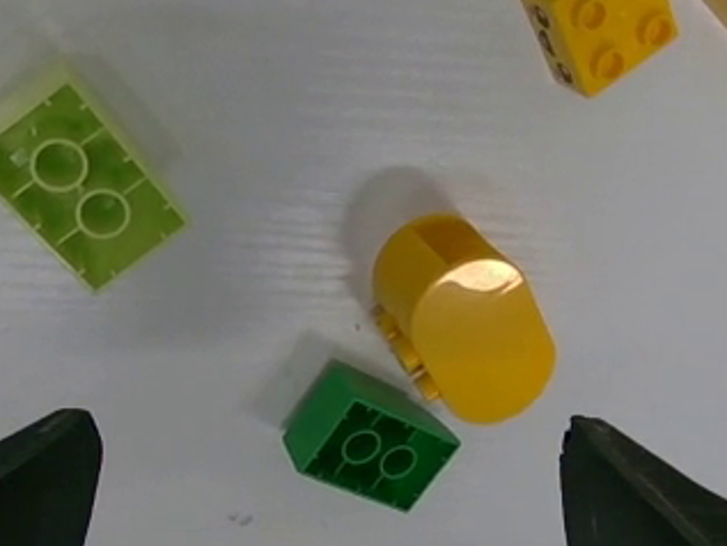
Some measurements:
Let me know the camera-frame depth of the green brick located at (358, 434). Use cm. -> 28.4 cm from the camera.
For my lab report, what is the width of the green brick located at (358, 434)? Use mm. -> Probably around 36 mm.
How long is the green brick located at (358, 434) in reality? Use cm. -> 5.3 cm end to end.
